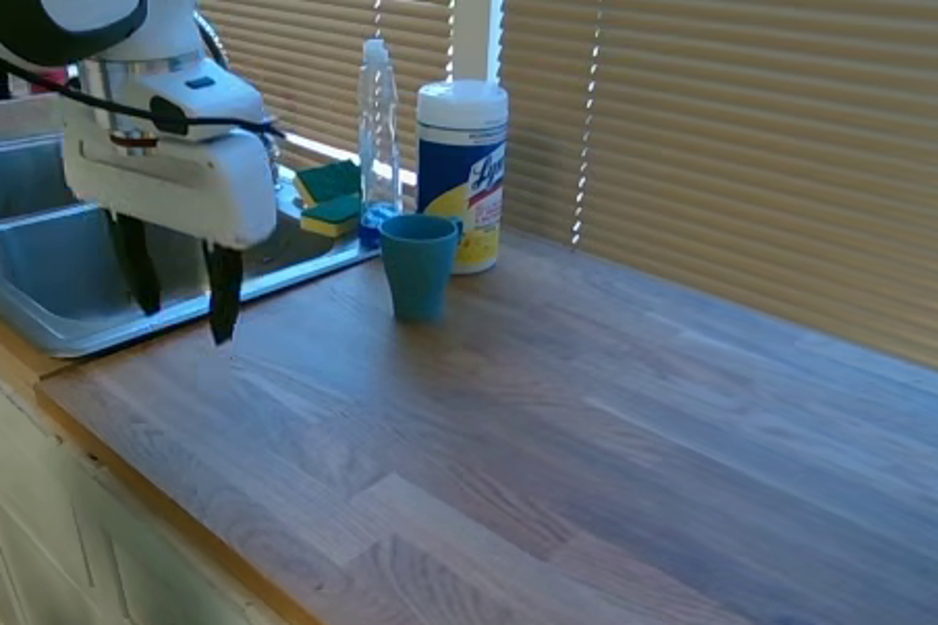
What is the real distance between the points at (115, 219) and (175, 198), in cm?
9.4
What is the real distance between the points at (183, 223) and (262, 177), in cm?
7.6
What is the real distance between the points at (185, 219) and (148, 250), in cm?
9.8
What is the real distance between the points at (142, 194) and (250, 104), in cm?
11.9
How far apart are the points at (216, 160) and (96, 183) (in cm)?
15.3
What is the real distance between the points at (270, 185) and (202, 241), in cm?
7.4
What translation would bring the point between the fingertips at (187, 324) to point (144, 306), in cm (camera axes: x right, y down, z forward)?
-3.9, -1.6, 0.7
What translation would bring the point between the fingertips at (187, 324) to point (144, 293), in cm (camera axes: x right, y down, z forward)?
-3.7, -2.6, 0.3
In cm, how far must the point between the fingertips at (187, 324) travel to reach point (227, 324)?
5.2
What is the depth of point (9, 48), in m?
0.452
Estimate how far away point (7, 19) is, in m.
0.438
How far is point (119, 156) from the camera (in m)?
0.613
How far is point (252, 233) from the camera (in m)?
0.571
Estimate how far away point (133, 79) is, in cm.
53.7
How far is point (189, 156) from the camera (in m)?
0.551
